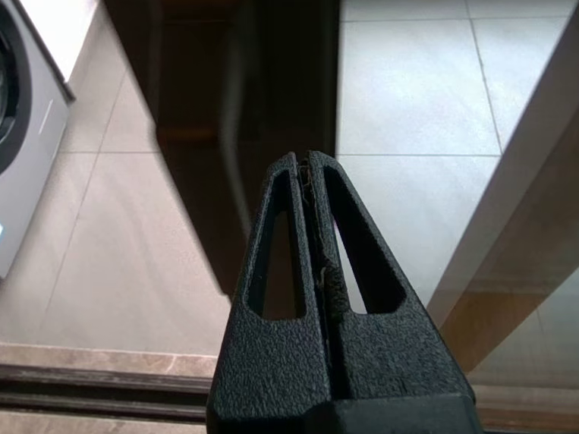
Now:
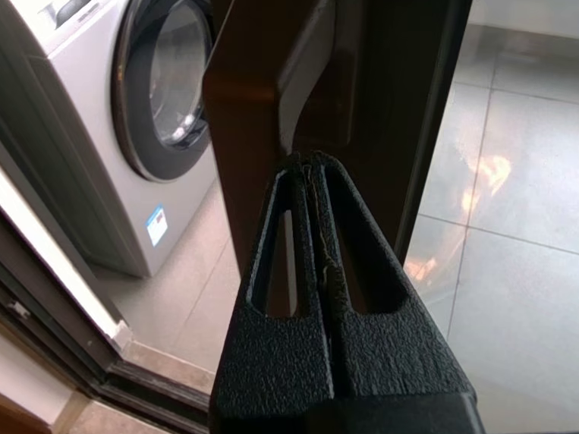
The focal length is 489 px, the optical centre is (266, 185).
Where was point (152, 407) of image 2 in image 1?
[28, 398]
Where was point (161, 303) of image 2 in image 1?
[19, 301]
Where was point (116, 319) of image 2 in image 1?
out of view
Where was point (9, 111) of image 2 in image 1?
out of view
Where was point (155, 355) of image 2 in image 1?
[21, 349]
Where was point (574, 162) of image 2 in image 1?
[374, 75]
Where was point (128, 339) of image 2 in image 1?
out of view
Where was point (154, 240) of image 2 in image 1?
out of view
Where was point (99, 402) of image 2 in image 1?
out of view
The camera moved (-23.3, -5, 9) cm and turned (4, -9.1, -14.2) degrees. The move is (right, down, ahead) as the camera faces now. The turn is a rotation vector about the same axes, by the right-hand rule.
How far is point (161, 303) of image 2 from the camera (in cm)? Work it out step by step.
Match in image 1: (19, 301)
Lens distortion: small
Without the rotation = (19, 301) rotated by (-4, 9.1, 14.2) degrees = (83, 276)
Disparity in x = 83 − 161 = -78 px
Pixels from centre = 83 − 266 = -183 px
Depth = (focal length × move right − pixels from centre × move ahead) / disparity = (489 × (-23.3) − (-183) × 9) / (-78) = (-11393.7 − (-1647)) / (-78) = -9746.7 / (-78) = 125.0 cm
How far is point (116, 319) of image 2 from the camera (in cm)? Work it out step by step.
Match in image 1: out of view, so can't triangulate
Depth by eye ≈ 113.9 cm
